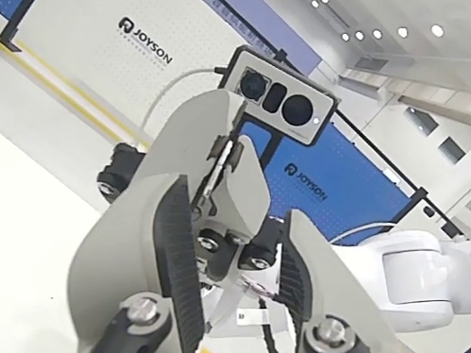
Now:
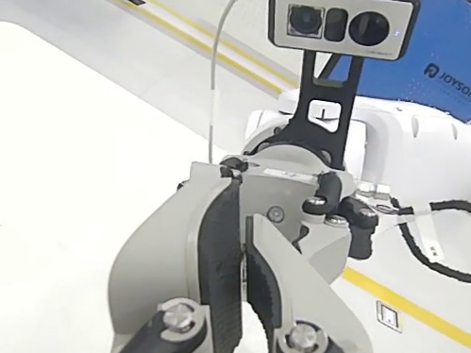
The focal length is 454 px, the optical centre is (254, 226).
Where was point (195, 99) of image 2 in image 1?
[61, 155]
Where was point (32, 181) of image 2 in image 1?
out of view
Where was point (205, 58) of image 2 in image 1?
[77, 117]
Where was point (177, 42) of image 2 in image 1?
[50, 97]
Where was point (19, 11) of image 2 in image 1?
out of view
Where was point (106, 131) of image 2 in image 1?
out of view
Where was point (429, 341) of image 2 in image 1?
out of view
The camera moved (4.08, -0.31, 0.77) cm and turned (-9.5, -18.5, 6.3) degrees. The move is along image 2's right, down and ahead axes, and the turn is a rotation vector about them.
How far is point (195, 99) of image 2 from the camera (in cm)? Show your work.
In image 1: (61, 155)
Lens distortion: small
Corrected for the turn = (61, 155) rotated by (9.5, 18.5, -6.3) degrees = (204, 97)
Disparity in x = 204 - 195 = 9 px, too small to triangulate
Estimated depth ≈ 250.2 cm
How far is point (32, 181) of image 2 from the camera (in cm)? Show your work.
In image 1: out of view, so can't triangulate
Estimated depth ≈ 46.3 cm
